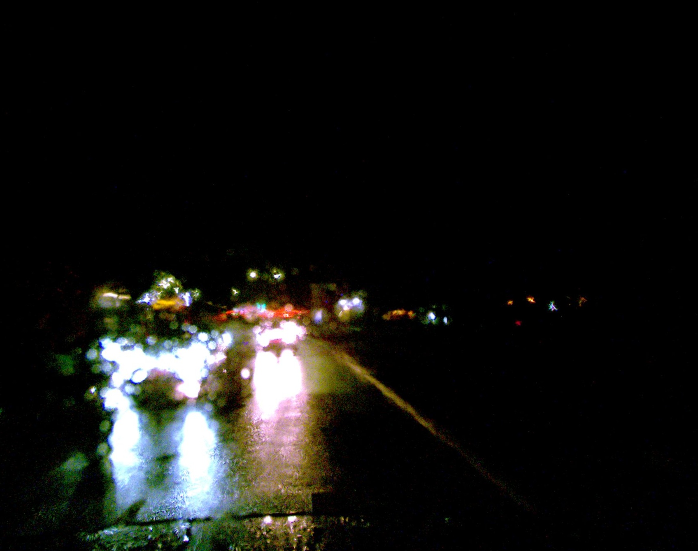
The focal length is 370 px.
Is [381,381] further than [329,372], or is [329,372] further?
[329,372]

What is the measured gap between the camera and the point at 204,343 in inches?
378

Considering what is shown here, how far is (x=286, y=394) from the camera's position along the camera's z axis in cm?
815

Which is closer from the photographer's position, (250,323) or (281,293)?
(281,293)

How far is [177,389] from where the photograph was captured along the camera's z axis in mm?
7579

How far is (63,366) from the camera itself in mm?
3662

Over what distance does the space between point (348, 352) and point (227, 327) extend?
20.3m

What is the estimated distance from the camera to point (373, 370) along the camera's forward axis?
10611 mm

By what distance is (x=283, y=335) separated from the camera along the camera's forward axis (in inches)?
790

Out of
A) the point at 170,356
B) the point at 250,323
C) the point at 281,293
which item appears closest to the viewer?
the point at 170,356

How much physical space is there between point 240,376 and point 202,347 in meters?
2.40

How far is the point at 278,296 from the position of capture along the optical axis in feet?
224

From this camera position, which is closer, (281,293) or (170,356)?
(170,356)

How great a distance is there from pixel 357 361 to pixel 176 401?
6590 mm

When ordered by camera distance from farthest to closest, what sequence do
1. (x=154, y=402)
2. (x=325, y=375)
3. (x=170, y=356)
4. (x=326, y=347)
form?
(x=326, y=347) > (x=325, y=375) > (x=170, y=356) > (x=154, y=402)

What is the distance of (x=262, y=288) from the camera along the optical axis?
252 feet

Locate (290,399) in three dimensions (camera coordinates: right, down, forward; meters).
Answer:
(-1.24, 2.60, 7.62)

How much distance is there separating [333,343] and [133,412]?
14834mm

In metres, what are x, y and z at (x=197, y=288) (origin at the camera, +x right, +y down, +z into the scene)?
(-29.89, 2.27, 71.40)

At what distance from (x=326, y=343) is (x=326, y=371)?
9.97 meters

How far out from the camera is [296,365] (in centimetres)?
1307

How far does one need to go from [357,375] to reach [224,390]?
12.8ft

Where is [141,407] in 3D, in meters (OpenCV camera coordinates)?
(-4.33, 2.72, 7.15)
